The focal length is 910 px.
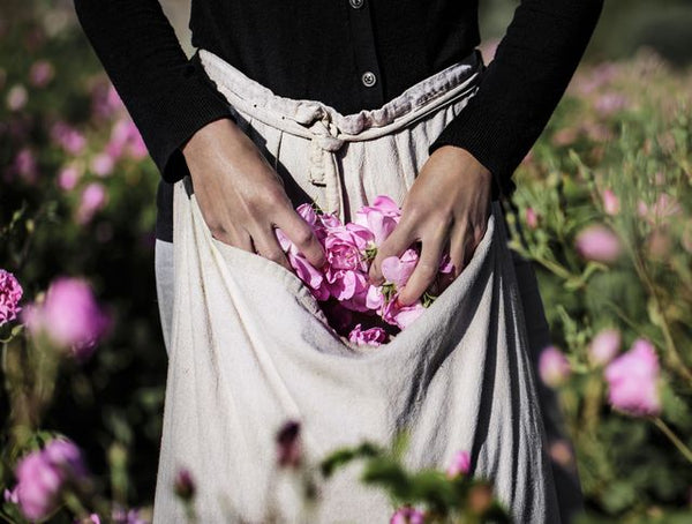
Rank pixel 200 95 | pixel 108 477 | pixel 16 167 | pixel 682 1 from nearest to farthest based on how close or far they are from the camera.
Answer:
1. pixel 200 95
2. pixel 108 477
3. pixel 16 167
4. pixel 682 1

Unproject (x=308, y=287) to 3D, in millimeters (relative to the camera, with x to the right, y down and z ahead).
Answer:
(-42, 29, 1013)

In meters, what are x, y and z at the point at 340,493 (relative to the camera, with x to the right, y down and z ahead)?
(-0.01, 0.24, 0.94)

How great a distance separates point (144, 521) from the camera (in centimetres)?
133

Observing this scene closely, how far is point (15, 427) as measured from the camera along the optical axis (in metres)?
1.58

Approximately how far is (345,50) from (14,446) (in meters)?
0.86

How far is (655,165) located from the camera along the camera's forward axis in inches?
62.1

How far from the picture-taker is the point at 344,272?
1.02 m

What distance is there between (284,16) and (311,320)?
14.4 inches

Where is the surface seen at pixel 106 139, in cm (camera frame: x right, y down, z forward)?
(-93, -48, 353)

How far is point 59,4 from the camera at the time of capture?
10.6m

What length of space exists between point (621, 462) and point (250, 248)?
1.21 metres

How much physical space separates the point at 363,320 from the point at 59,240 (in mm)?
1913

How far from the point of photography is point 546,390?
55.2 inches

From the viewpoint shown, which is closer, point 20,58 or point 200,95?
point 200,95

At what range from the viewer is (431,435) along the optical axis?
3.20ft

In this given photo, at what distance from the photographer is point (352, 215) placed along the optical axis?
1.09 meters

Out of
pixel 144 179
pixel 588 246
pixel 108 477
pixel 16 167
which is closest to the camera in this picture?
pixel 588 246

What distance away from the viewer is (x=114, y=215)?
9.86 ft

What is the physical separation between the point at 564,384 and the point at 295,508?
1.71 ft

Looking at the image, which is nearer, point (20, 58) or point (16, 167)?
point (16, 167)

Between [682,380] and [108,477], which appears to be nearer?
[682,380]

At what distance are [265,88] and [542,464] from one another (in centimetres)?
55
